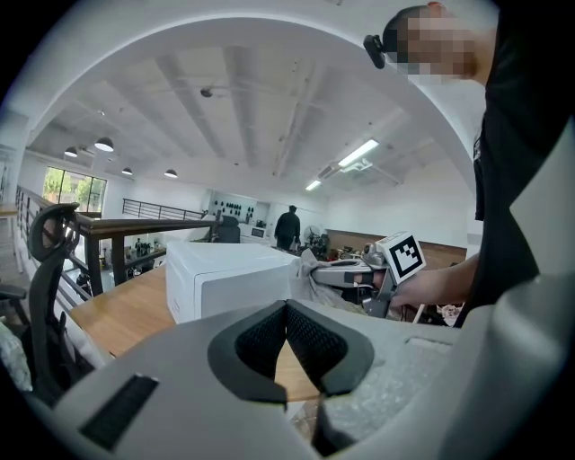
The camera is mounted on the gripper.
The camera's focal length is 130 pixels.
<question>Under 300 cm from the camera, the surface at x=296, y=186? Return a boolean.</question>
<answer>False</answer>
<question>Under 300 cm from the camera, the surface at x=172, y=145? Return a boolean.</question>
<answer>False</answer>
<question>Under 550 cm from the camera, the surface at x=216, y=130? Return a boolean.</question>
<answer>True</answer>
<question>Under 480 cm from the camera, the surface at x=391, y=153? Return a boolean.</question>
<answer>True</answer>
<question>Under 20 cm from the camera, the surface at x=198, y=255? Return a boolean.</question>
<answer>False</answer>
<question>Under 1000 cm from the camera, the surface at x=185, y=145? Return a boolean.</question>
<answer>True</answer>
